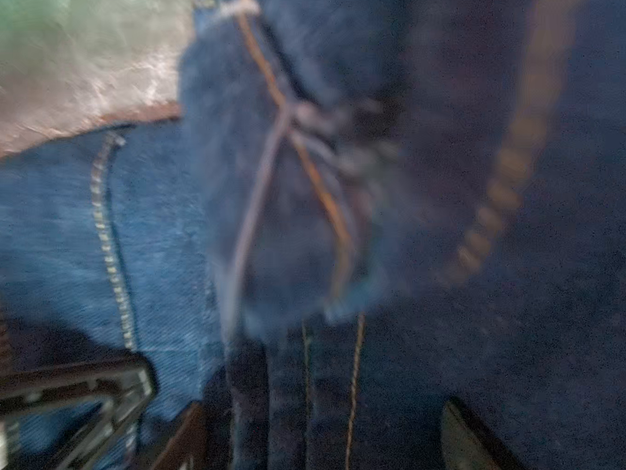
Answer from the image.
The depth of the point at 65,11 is 0.145 metres.
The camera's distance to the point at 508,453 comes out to 0.069 metres.
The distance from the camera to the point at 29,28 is 0.149 metres.
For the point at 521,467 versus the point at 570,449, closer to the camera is the point at 521,467.
